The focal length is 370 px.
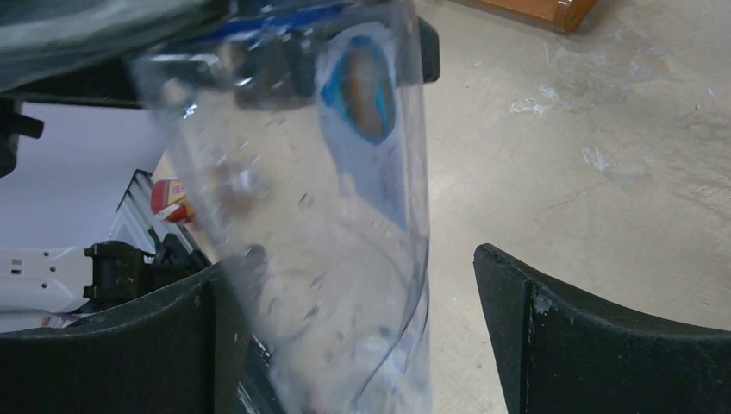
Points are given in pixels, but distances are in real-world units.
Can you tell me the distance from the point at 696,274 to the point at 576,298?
238 millimetres

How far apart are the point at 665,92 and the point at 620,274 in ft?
0.468

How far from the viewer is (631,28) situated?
299mm

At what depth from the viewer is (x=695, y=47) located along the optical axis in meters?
0.274

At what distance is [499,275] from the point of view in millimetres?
121

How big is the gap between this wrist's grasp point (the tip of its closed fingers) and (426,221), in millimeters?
227

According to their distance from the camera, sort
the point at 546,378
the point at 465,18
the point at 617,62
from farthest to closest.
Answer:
the point at 465,18 > the point at 617,62 > the point at 546,378

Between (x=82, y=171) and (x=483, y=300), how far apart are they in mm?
754

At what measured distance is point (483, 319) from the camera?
0.323m

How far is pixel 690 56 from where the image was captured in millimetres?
275

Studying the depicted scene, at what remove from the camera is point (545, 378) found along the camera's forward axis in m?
0.089

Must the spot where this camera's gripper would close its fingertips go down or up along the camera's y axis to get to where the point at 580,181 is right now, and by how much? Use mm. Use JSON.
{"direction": "up", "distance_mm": 41}

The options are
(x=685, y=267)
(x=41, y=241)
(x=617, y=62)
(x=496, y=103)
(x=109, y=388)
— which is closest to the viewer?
(x=109, y=388)

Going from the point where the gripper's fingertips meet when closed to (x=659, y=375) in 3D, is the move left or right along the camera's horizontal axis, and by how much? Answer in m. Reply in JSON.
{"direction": "right", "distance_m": 0.044}

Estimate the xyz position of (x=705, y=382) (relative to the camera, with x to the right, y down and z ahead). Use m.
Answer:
(0.046, 0.023, 0.050)

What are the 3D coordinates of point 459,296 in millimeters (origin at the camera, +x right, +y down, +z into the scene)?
(79, 76, 338)

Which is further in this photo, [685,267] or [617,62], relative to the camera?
[617,62]

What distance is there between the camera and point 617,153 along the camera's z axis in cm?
28.9

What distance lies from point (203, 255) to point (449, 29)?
1.495 feet

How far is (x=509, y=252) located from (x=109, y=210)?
74.3 cm

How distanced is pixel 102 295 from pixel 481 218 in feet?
1.406

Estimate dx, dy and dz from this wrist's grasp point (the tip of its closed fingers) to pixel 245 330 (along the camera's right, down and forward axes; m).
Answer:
(-0.042, 0.025, -0.022)

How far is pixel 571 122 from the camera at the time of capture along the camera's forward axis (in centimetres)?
31.1

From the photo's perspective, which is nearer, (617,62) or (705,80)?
(705,80)

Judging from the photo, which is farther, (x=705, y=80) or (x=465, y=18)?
(x=465, y=18)

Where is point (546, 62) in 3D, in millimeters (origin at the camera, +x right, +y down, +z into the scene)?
(157, -134, 331)

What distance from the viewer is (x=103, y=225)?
0.722m
